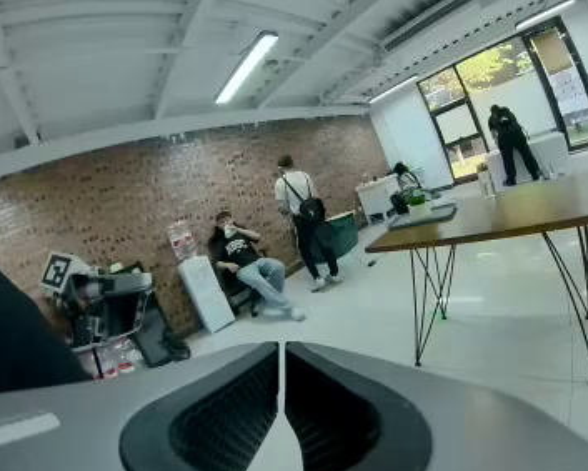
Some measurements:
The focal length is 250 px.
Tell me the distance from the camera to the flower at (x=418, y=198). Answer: approx. 1.20 m
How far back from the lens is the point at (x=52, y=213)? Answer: approx. 2.06 m
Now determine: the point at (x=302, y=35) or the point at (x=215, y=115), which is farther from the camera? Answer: the point at (x=215, y=115)
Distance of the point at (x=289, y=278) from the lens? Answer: approx. 3.66 m
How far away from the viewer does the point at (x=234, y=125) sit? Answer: approx. 3.64 m
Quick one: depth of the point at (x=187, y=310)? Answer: approx. 2.87 m
